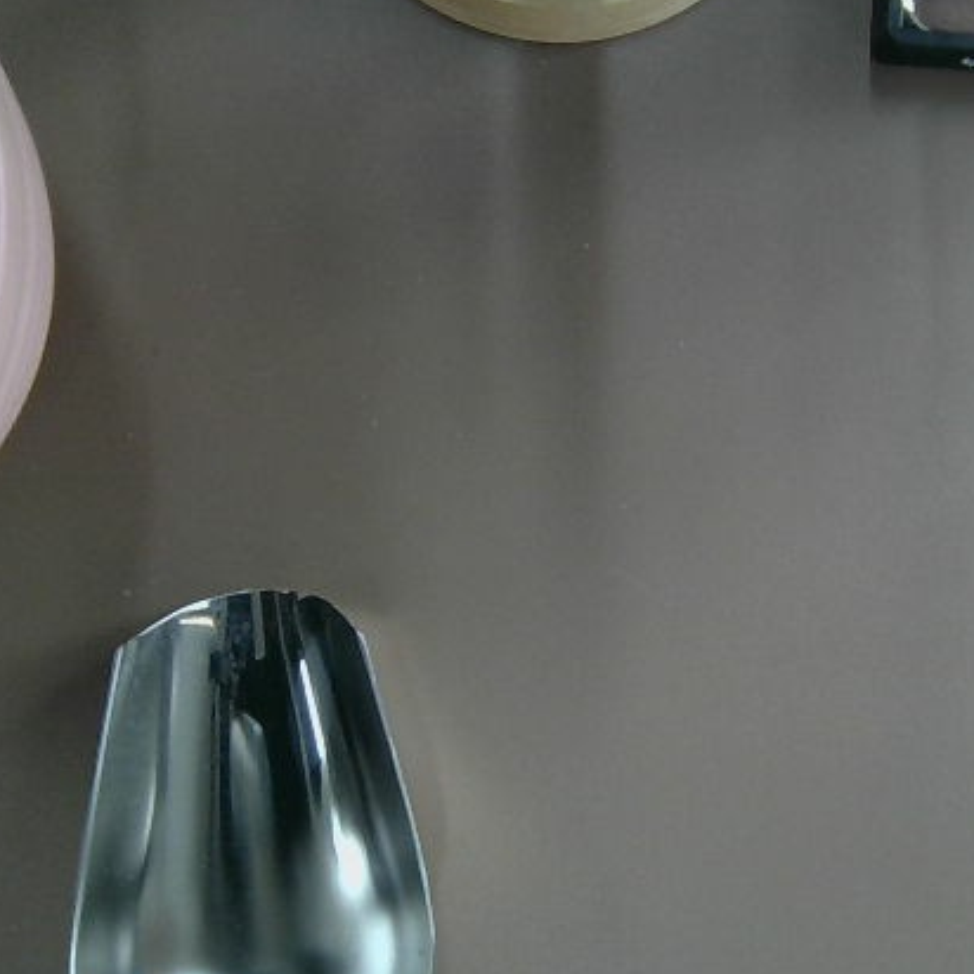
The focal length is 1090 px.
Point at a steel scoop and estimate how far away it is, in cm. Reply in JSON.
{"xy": [251, 852], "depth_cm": 30.1}
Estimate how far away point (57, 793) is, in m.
0.322
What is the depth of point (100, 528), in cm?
32.0
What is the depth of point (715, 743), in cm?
33.3
